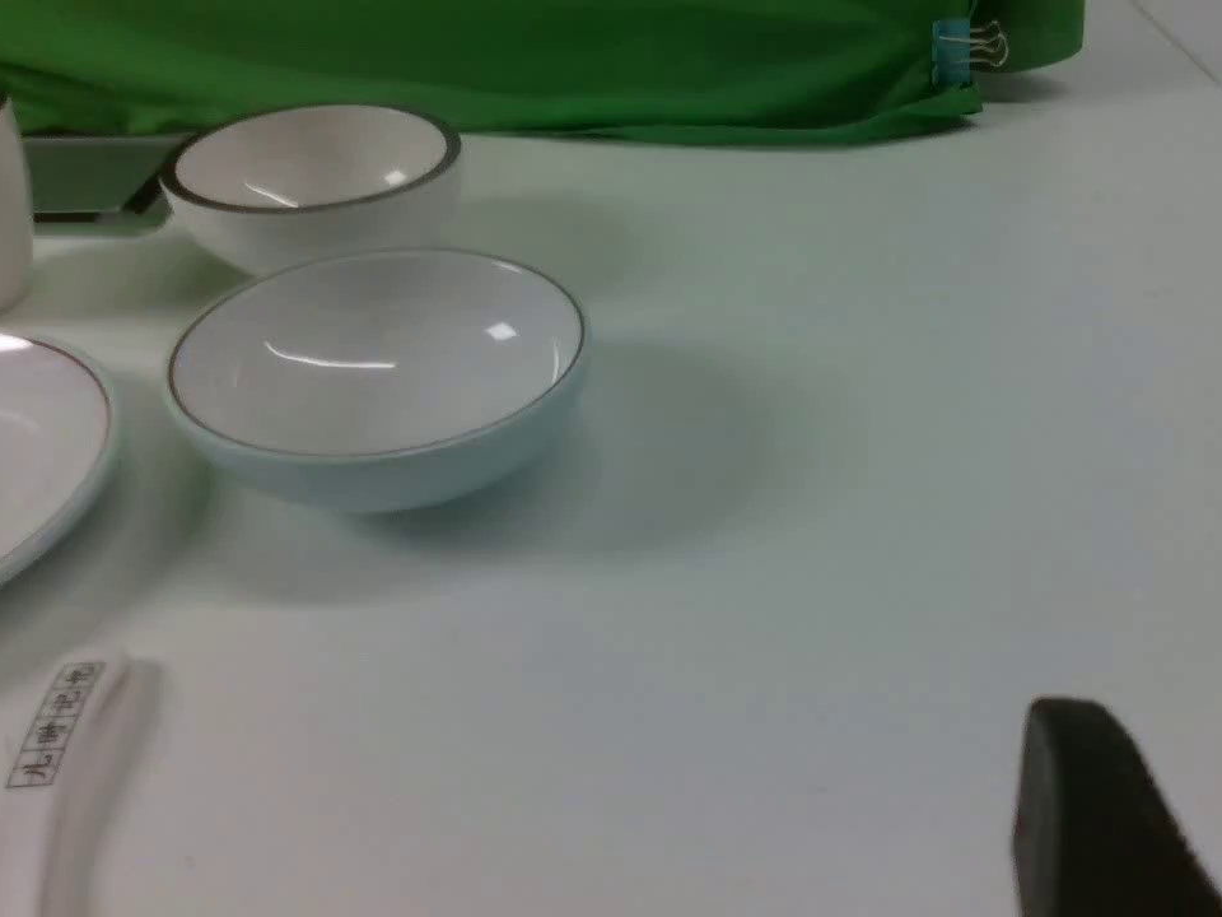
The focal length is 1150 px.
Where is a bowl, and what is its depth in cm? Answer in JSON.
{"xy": [374, 377], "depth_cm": 43.0}
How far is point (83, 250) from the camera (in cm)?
51.1
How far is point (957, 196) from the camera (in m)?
0.57
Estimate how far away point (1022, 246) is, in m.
0.52
